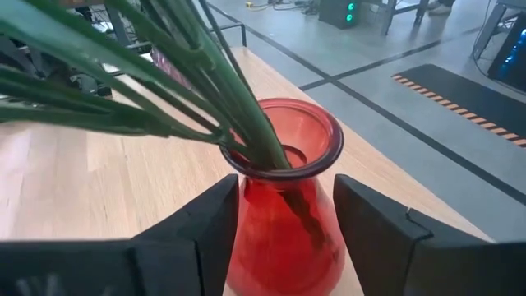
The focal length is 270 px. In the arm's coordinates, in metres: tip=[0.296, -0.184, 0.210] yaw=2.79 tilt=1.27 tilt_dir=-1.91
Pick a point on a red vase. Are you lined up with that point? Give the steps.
Red vase: pixel (286, 209)
Spot straight below the gripper: (288, 192)
Offset right in the picture: about -0.001 m
Offset up in the picture: about -0.007 m
Picture right, in the arm's axes = (cos(yaw), sin(yaw)) = (cos(2.79), sin(2.79)) = (-0.939, 0.344)
Picture up, in the arm's axes = (-sin(yaw), cos(yaw)) = (-0.344, -0.939)
Move = offset right * picture right + offset up * picture up = -0.001 * (-0.939, 0.344) + (-0.007) * (-0.344, -0.939) = (0.003, 0.006) m
Goal = tip + move = (0.296, -0.184) + (0.003, 0.006) = (0.299, -0.178) m
Length of the move = sqrt(0.003^2 + 0.006^2) = 0.007 m
Lined up (within 0.02 m)? 0.007 < 0.02, so yes
